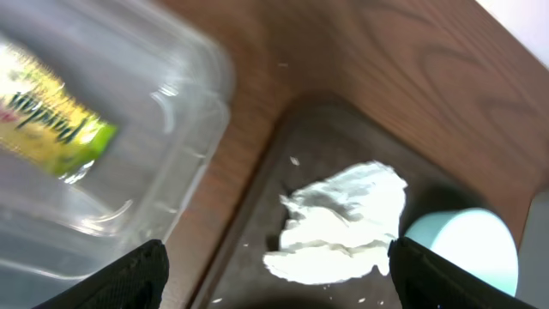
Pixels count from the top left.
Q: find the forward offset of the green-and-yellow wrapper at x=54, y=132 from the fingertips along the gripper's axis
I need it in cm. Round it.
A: 9 centimeters
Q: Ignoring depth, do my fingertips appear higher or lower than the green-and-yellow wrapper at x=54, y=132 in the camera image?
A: Lower
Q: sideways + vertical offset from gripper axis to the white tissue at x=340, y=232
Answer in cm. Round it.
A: 5 centimeters right, 9 centimeters down
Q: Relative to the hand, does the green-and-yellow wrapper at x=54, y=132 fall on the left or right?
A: Left
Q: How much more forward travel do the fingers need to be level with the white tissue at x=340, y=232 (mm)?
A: 115 millimeters
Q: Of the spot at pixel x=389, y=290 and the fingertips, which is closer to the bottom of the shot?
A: The spot at pixel x=389, y=290
